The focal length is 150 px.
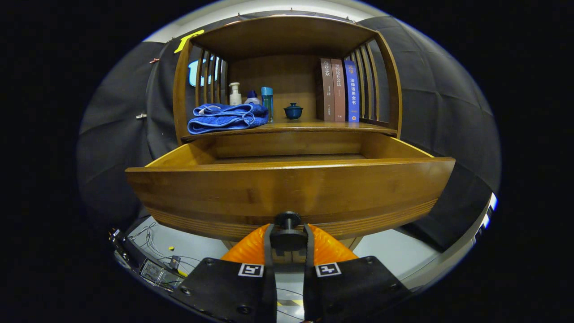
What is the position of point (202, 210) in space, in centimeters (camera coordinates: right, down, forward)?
(-10.5, 5.8, 14.5)

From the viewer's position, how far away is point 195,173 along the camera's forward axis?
0.412ft

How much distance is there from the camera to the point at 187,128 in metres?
0.270

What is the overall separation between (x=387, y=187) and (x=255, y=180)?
137 mm

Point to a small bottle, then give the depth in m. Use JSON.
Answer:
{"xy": [252, 97], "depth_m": 0.462}

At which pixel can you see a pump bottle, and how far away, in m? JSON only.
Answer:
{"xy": [235, 94], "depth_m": 0.433}

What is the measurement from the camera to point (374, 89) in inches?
12.49

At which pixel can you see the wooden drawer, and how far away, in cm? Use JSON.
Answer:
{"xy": [287, 188], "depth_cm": 13.2}

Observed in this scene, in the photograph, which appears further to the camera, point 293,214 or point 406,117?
point 406,117

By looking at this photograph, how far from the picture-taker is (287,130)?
278 mm

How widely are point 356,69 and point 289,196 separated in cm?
53.4

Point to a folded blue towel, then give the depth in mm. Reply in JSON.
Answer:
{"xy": [226, 117], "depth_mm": 281}

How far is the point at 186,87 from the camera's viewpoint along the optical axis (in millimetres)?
705

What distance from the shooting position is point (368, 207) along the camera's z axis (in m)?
0.144

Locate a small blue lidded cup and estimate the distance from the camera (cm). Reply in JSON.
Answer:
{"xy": [293, 111], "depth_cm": 47.1}

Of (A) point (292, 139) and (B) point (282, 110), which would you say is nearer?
(A) point (292, 139)

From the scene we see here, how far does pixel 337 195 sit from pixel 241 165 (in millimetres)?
96

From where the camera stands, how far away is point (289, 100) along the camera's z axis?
1.833ft

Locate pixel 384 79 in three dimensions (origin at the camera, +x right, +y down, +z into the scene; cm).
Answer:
(61.4, -66.1, 62.8)

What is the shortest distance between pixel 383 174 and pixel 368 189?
0.077 ft

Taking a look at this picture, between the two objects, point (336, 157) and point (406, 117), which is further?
point (406, 117)

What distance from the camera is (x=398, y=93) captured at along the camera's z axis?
229 millimetres
